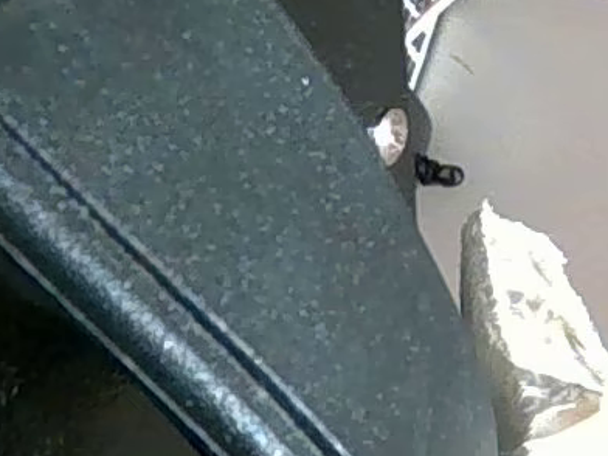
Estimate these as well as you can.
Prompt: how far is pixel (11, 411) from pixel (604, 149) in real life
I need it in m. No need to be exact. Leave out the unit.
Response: 0.65

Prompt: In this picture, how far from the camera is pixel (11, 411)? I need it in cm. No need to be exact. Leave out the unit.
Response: 10

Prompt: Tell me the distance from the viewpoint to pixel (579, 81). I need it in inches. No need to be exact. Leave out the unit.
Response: 28

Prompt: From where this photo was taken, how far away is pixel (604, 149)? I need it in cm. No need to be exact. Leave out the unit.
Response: 70

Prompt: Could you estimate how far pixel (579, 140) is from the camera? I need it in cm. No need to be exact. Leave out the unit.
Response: 71

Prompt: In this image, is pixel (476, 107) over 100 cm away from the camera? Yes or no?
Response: no

